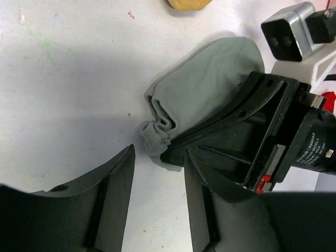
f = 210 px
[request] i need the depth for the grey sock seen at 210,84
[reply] Approximately 21.0 centimeters.
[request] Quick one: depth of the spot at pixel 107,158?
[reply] Approximately 16.9 centimeters.
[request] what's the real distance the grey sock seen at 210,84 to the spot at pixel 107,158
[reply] The distance is about 12.4 centimeters.
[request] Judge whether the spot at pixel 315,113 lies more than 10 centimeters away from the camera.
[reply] Yes
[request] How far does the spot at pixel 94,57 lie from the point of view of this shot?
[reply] The depth is 14.4 centimeters.
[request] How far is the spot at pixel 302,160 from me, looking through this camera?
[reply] About 18.4 centimeters.
